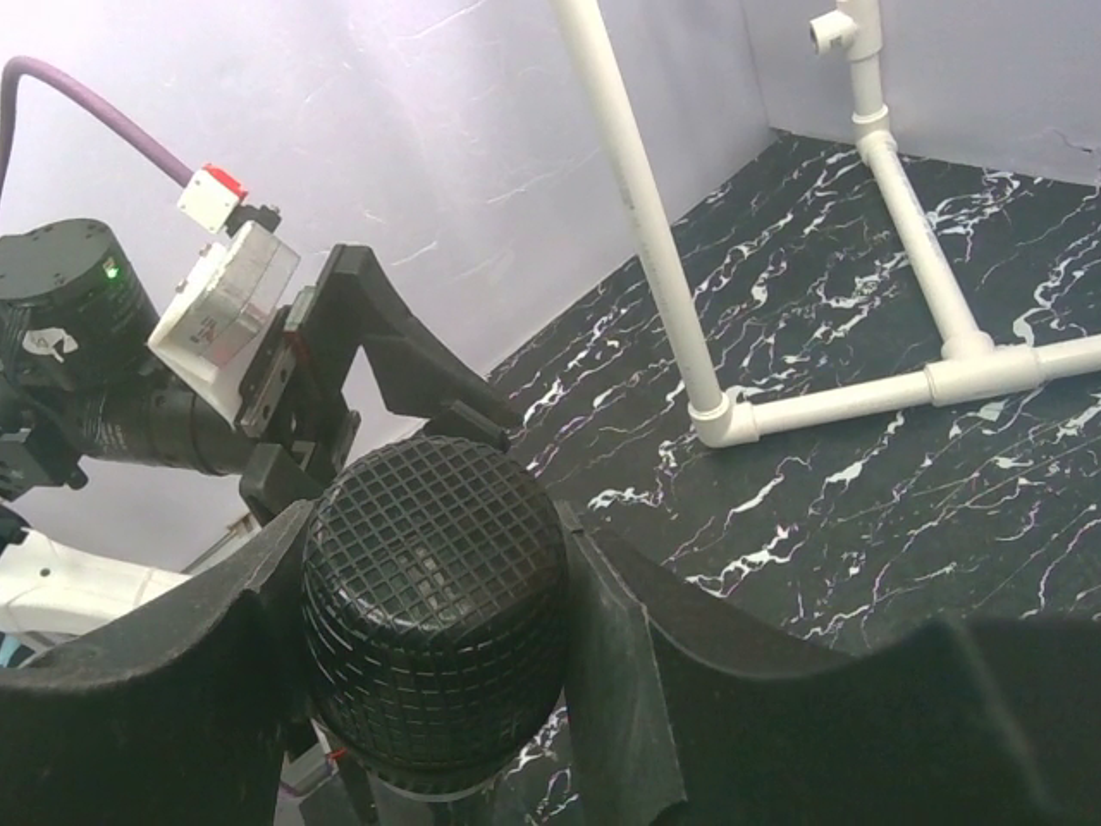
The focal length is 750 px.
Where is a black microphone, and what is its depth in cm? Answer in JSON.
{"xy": [434, 532], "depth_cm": 11.4}
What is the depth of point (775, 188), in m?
0.839
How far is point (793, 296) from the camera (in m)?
0.717
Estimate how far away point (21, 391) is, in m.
0.344
